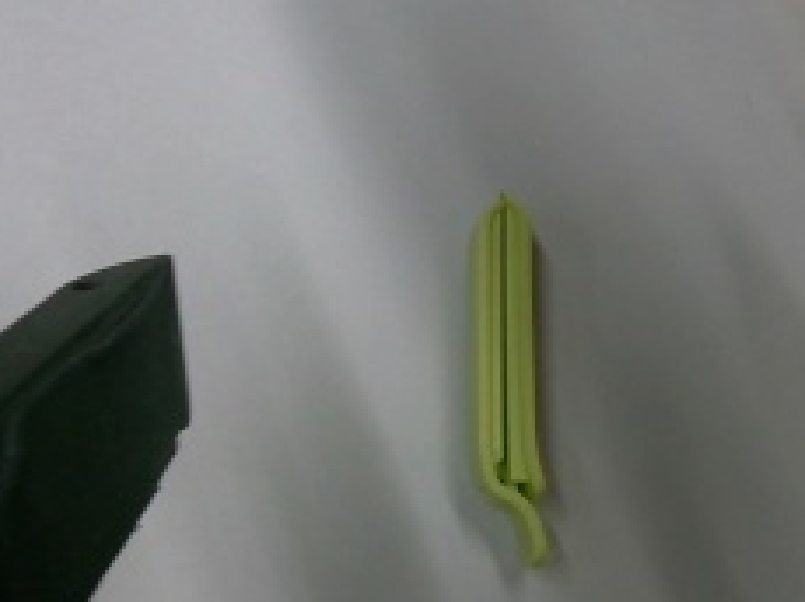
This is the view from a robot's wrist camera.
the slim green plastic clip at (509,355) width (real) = 11 millimetres
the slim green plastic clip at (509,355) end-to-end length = 60 millimetres
